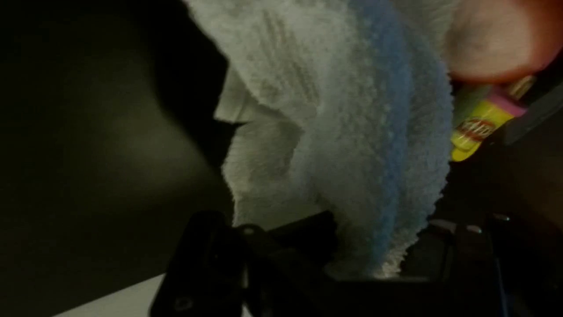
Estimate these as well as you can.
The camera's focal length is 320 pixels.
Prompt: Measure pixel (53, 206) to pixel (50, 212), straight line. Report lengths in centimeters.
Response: 0.6 cm.

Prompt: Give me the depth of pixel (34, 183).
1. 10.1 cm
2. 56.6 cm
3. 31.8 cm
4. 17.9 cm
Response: 4. 17.9 cm

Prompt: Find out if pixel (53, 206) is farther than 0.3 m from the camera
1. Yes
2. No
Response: 2. No

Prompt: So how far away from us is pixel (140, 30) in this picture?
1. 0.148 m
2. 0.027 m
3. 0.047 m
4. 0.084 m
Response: 1. 0.148 m

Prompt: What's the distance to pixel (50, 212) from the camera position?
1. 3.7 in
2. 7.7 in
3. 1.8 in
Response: 2. 7.7 in

